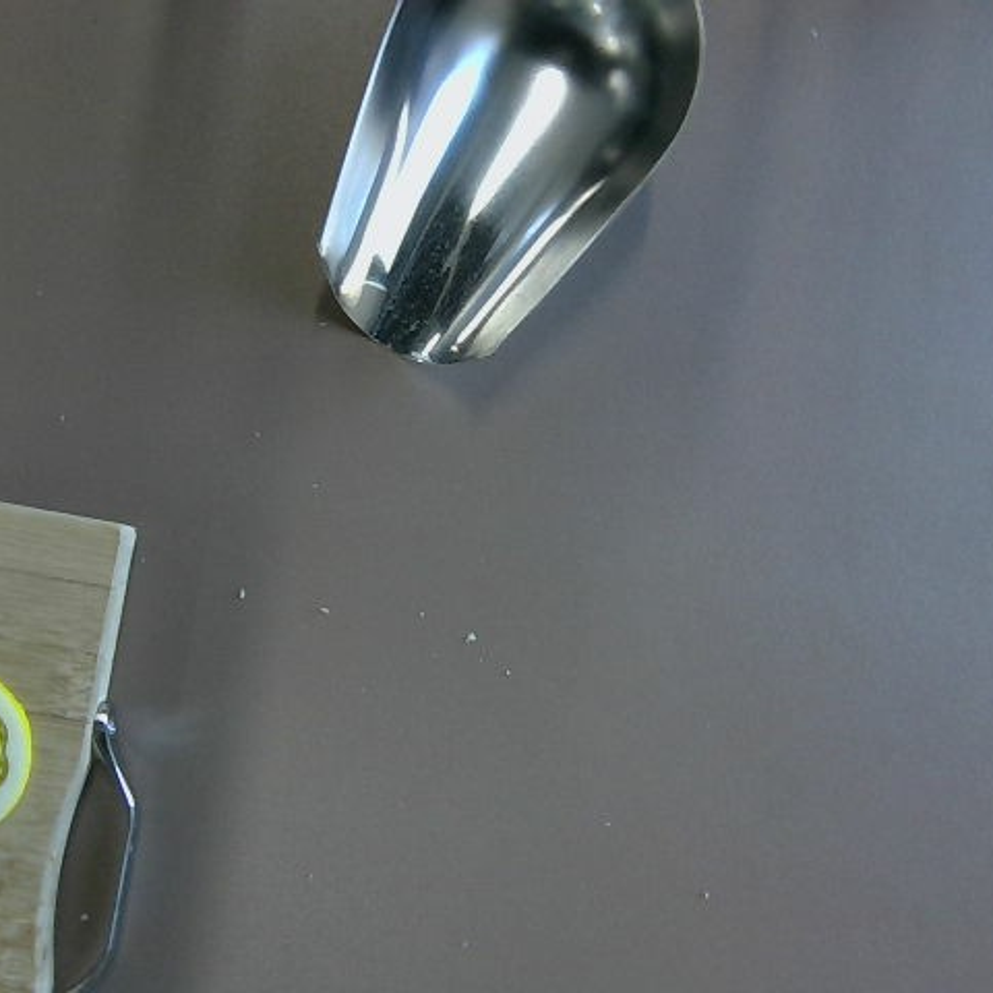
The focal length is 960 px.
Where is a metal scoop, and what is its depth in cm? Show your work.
Pixel: (516, 118)
Opposite edges: (358, 113), (623, 202)
Apparent span = √((623 − 358)² + (202 − 113)²) = 280 px
True span ≈ 9.1 cm
Depth = focal length × true span ÷ apparent span = 960 × 9.1 ÷ 280 = 31.2 cm
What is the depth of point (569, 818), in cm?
33.4
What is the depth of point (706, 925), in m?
0.335
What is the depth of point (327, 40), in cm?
33.5
